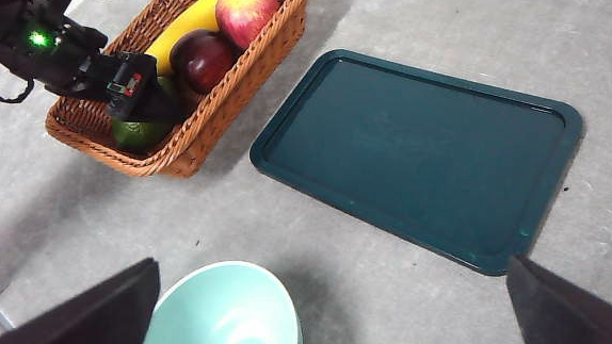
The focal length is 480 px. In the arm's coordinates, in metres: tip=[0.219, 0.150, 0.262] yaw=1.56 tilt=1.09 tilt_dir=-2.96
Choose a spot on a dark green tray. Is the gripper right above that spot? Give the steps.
Dark green tray: at (451, 163)
Where the gripper would land: below the picture
Error right in the picture ≈ 0.027 m
Error up in the picture ≈ 0.197 m
Picture right, in the arm's axes = (cos(yaw), sin(yaw)) = (cos(1.56), sin(1.56)) = (0.011, 1.000)
Picture up, in the arm's axes = (-sin(yaw), cos(yaw)) = (-1.000, 0.011)
Move = error right × picture right + error up × picture up = 0.027 × (0.011, 1.000) + 0.197 × (-1.000, 0.011) = (-0.197, 0.029) m
New position = tip + move = (0.219, 0.150) + (-0.197, 0.029) = (0.022, 0.179) m
Length of the move = √((-0.197)² + 0.029²) = 0.199 m
Lined up (within 0.02 m)? 0.199 ≥ 0.02, so no
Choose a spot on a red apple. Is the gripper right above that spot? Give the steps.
Red apple: at (245, 7)
Where the gripper would land: below the picture
Error right in the picture ≈ -0.146 m
Error up in the picture ≈ 0.377 m
Picture right, in the arm's axes = (cos(yaw), sin(yaw)) = (cos(1.56), sin(1.56)) = (0.011, 1.000)
Picture up, in the arm's axes = (-sin(yaw), cos(yaw)) = (-1.000, 0.011)
Move = error right × picture right + error up × picture up = -0.146 × (0.011, 1.000) + 0.377 × (-1.000, 0.011) = (-0.379, -0.142) m
New position = tip + move = (0.219, 0.150) + (-0.379, -0.142) = (-0.160, 0.008) m
Length of the move = √((-0.379)² + (-0.142)²) = 0.405 m
Lined up (within 0.02 m)? 0.405 ≥ 0.02, so no
